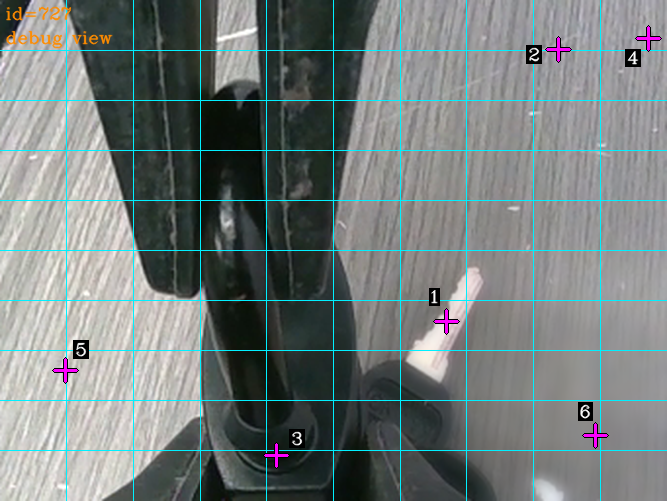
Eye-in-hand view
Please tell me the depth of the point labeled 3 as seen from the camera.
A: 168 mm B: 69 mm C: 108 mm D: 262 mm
C
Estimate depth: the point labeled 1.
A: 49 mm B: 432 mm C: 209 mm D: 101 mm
C
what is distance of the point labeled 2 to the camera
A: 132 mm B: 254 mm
B
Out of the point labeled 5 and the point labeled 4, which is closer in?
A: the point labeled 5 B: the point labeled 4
A
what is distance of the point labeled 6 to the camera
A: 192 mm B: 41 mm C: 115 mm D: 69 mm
A
